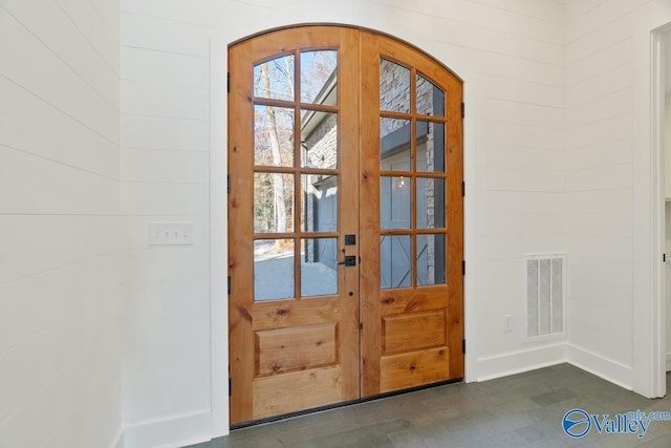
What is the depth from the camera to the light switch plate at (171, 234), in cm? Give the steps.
Opposite edges: (149, 234), (193, 234)
Actual size across the view ≈ 25.3 cm
Apparent size = 193 - 149 = 44 px
Focal length ≈ 310 px
Distance from the camera = focal length · actual size / apparent size = 310 · 25.3 / 44 = 178.2 cm
